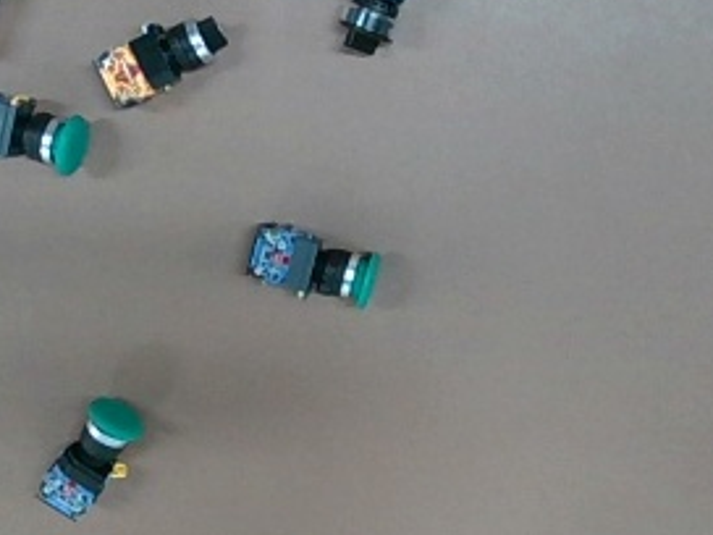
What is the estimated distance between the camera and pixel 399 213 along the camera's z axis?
2.128 ft

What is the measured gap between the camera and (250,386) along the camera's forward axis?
26.62 inches

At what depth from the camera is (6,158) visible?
25.74 inches

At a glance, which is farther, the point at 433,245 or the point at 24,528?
the point at 24,528

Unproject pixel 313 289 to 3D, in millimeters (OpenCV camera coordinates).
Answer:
(-27, 14, 635)

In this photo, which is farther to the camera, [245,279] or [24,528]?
[24,528]

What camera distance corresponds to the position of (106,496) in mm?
697

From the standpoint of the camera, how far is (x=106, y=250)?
2.173ft

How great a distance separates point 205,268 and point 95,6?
7.00 inches

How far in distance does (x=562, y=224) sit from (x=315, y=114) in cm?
17.1

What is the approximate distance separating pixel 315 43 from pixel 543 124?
151mm

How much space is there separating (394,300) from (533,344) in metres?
0.10

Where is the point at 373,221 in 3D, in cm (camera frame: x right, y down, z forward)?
(1.1, -2.9, 65.0)

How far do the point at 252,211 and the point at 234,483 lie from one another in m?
0.19

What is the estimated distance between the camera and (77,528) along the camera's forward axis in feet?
2.30

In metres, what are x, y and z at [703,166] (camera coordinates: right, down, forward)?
(0.219, -0.064, 0.633)

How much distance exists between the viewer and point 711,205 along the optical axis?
0.64 metres

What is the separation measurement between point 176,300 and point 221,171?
9.0 centimetres

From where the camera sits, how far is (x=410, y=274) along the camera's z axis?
656 mm

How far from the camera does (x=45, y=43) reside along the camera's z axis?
25.10 inches

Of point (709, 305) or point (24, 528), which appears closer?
point (709, 305)
